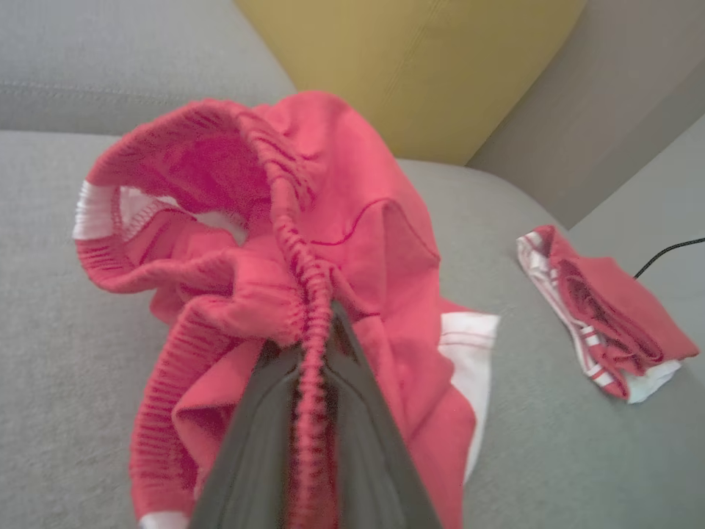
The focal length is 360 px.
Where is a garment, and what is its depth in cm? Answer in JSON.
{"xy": [631, 342], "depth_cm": 28.4}
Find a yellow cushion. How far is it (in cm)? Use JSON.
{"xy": [432, 63], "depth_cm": 44.9}
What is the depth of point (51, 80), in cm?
33.6
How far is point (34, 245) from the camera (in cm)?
17.9
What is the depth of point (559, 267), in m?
0.33
